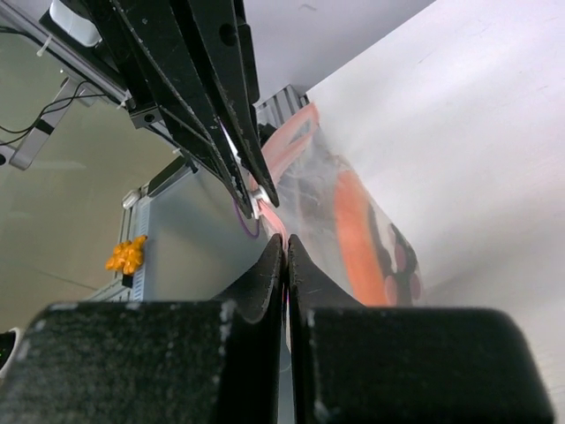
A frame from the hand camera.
Prompt: Distance of the spot at pixel 536,351 relative to the spot at pixel 412,77?
[a] 80 centimetres
[b] 47 centimetres
Response: b

Prompt: Could you estimate how far the spot at pixel 439,62 is from the camera?
[a] 60 centimetres
[b] 19 centimetres
[c] 28 centimetres
[d] 41 centimetres
Response: a

Prompt: From this vantage point, how far off is the spot at pixel 482,190?
[a] 44 centimetres
[b] 419 centimetres
[c] 94 centimetres
[d] 198 centimetres
Response: a

Prompt: How far is the spot at pixel 139,286 from where the picture was taken?
[a] 123 centimetres
[b] 79 centimetres
[c] 294 centimetres
[d] 190 centimetres
Response: b

Prompt: Estimate the distance between the camera and the spot at pixel 268,27.
[a] 168 centimetres
[b] 70 centimetres
[c] 261 centimetres
[d] 108 centimetres
Response: b

Prompt: For this image, determine the depth of the spot at pixel 536,351.
[a] 34 centimetres
[b] 61 centimetres
Response: a

Prompt: For this image, is the spot at pixel 64,253 less than 300 centimetres away from the camera?
[a] No
[b] Yes
Response: b

